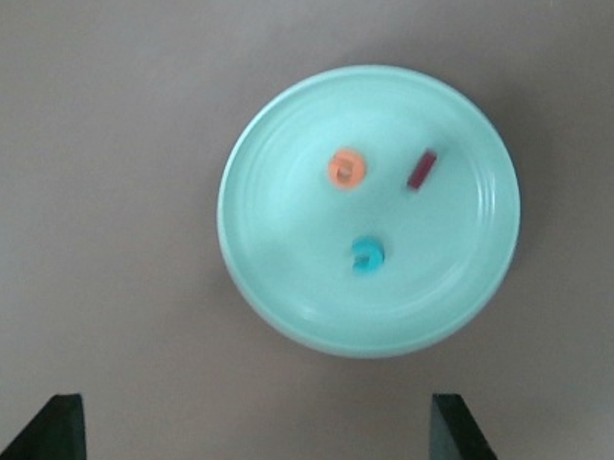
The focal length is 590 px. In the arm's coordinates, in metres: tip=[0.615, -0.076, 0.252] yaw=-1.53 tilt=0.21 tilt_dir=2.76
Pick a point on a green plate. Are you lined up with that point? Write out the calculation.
Green plate: pixel (474, 270)
Going straight down, the gripper lands at: (312, 176)
Error right in the picture ≈ 0.110 m
Error up in the picture ≈ -0.064 m
Picture right, in the arm's axes = (cos(yaw), sin(yaw)) = (cos(-1.53), sin(-1.53)) = (0.041, -0.999)
Picture up, in the arm's axes = (-sin(yaw), cos(yaw)) = (0.999, 0.041)
Move = error right × picture right + error up × picture up = 0.110 × (0.041, -0.999) + (-0.064) × (0.999, 0.041) = (-0.059, -0.113) m
Goal = tip + move = (0.615, -0.076) + (-0.059, -0.113) = (0.556, -0.189) m
Distance to move = √((-0.059)² + (-0.113)²) = 0.127 m
Lined up (within 0.02 m)? 0.127 ≥ 0.02, so no
